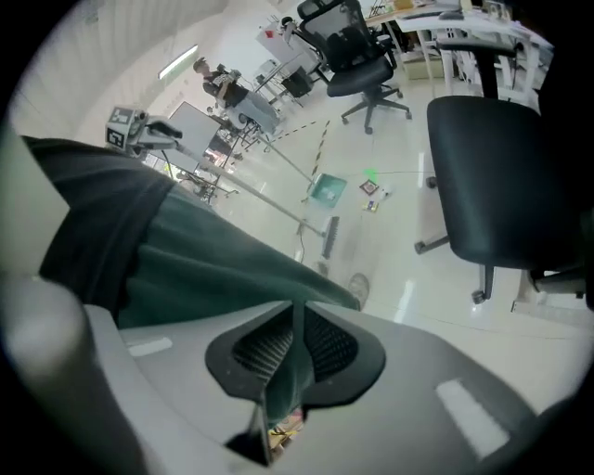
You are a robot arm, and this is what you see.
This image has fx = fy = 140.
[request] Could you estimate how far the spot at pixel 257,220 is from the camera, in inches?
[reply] Approximately 65.6 in
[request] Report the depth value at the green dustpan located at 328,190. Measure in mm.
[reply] Approximately 1083 mm
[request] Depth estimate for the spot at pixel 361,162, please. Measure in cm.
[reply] Approximately 95.8 cm
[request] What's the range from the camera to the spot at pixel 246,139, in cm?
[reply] Approximately 309.0 cm
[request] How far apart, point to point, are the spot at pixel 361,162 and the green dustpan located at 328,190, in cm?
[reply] Approximately 34.1 cm
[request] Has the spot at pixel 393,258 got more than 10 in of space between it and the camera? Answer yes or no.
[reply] Yes
